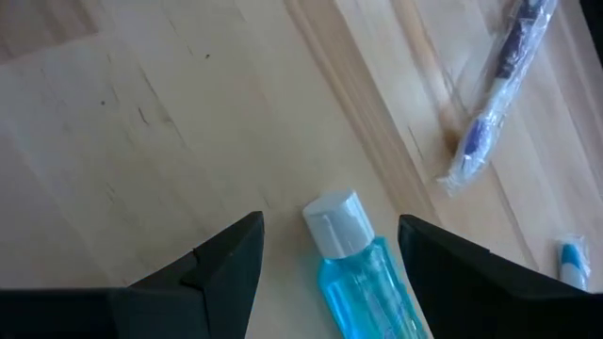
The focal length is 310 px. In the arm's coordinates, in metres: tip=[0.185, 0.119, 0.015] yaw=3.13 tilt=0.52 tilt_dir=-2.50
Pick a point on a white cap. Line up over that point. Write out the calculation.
White cap: at (335, 217)
Going straight down, the gripper lands at: (329, 224)
Gap right in the picture ~ 0.002 m
Gap up in the picture ~ 0.002 m
Picture right, in the arm's axes = (cos(yaw), sin(yaw)) = (cos(3.13), sin(3.13)) = (-1.000, 0.012)
Picture up, in the arm's axes = (-sin(yaw), cos(yaw)) = (-0.012, -1.000)
Move = gap right * picture right + gap up * picture up = 0.002 * (-1.000, 0.012) + 0.002 * (-0.012, -1.000) = (-0.002, -0.002) m
New position = tip + move = (0.185, 0.119) + (-0.002, -0.002) = (0.183, 0.117) m
Length of the move = sqrt((-0.002)**2 + (-0.002)**2) = 0.003 m
Lined up before moving (within 0.02 m)? 0.003 < 0.02, so yes
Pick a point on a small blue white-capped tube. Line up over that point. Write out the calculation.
Small blue white-capped tube: at (575, 269)
Going straight down, the gripper lands at: (329, 224)
Gap right in the picture ~ 0.171 m
Gap up in the picture ~ -0.043 m
Picture right, in the arm's axes = (cos(yaw), sin(yaw)) = (cos(3.13), sin(3.13)) = (-1.000, 0.012)
Picture up, in the arm's axes = (-sin(yaw), cos(yaw)) = (-0.012, -1.000)
Move = gap right * picture right + gap up * picture up = 0.171 * (-1.000, 0.012) + (-0.043) * (-0.012, -1.000) = (-0.170, 0.045) m
New position = tip + move = (0.185, 0.119) + (-0.170, 0.045) = (0.015, 0.164) m
Length of the move = sqrt((-0.170)**2 + 0.045**2) = 0.176 m
Lined up before moving (within 0.02 m)? 0.176 >= 0.02, so no
